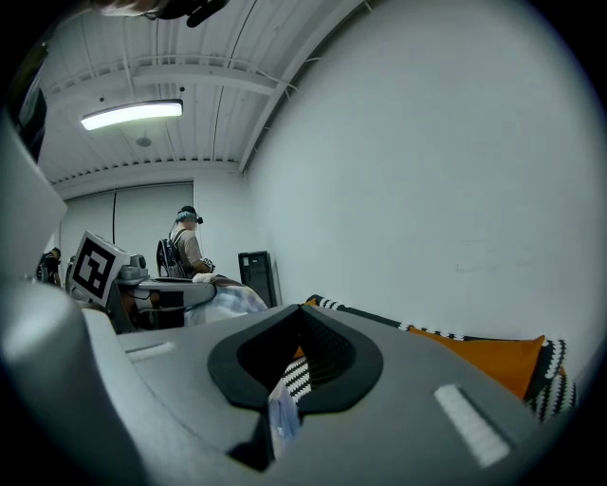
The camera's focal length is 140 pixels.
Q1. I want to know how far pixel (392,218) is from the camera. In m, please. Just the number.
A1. 0.62

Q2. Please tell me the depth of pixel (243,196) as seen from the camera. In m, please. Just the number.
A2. 2.62

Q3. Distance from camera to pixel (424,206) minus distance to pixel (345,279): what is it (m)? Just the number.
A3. -0.41

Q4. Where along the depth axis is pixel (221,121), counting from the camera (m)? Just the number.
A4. 1.48

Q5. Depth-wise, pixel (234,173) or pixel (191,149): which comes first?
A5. pixel (191,149)

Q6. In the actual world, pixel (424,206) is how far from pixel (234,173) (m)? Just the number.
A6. 3.10

